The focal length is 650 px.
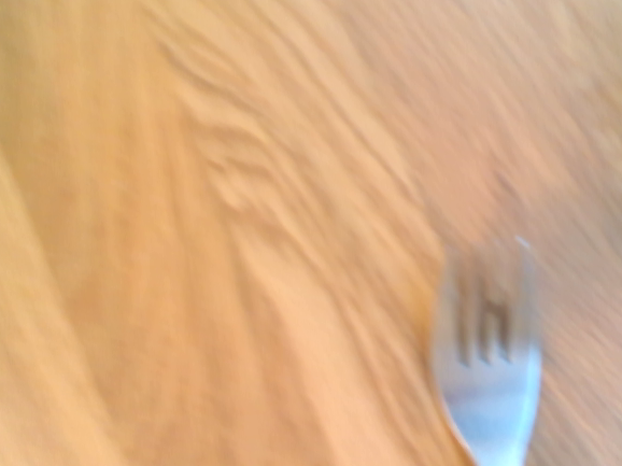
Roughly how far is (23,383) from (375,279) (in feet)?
0.344

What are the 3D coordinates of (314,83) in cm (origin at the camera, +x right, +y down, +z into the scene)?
(0.1, -4.2, 18.3)

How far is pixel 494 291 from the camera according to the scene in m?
0.181

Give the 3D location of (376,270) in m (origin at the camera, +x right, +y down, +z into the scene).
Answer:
(0.018, 0.011, 0.183)

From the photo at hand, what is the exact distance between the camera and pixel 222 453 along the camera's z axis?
0.187 m

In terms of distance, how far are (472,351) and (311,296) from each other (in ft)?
0.155

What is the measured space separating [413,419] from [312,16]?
0.116 meters

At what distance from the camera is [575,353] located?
0.180m

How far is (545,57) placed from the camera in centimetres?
17.8

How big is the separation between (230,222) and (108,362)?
5.3 centimetres

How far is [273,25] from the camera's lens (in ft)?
0.600

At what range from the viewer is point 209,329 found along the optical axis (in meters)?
0.187

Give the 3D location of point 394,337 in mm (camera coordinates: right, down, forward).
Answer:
(23, 29, 183)

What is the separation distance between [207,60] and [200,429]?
0.105 m

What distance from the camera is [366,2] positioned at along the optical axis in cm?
18.1

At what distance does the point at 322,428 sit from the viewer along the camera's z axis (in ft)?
0.608

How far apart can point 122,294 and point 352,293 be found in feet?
0.215

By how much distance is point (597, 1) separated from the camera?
17.7 cm
